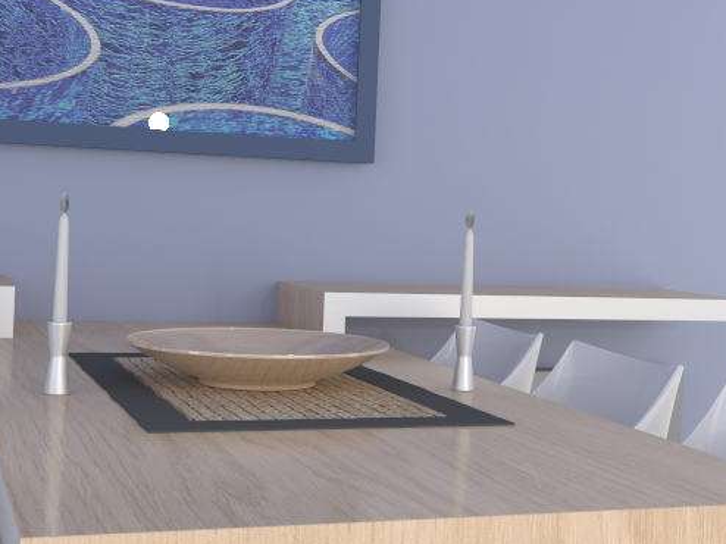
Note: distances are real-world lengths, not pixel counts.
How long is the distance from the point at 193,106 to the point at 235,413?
1.68m

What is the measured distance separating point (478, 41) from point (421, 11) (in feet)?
0.68

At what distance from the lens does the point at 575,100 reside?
13.4 ft

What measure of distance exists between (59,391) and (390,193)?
1802 mm

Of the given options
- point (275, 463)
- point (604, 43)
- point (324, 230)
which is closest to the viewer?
point (275, 463)

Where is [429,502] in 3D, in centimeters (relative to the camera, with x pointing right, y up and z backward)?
(8, -27, -154)

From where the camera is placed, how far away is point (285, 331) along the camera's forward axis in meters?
2.71

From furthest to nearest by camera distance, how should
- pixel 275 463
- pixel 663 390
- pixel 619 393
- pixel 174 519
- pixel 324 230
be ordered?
pixel 324 230 → pixel 619 393 → pixel 663 390 → pixel 275 463 → pixel 174 519

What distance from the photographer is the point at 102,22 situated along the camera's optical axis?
353 centimetres

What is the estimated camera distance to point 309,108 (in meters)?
3.73

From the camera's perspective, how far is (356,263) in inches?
153

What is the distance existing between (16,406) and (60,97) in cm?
157

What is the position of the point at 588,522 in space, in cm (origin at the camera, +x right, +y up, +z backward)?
(26, -29, -152)

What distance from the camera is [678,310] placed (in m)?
3.71

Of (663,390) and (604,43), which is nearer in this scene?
(663,390)

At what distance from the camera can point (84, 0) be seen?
3.51 metres

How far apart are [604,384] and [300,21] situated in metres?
1.52

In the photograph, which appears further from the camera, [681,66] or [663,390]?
[681,66]

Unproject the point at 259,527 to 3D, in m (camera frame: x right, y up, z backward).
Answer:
(-0.11, -0.27, -1.39)

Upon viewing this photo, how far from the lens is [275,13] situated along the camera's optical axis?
3682mm

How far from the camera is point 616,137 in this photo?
4.13 meters

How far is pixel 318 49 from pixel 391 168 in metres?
0.43

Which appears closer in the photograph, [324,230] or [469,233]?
[469,233]
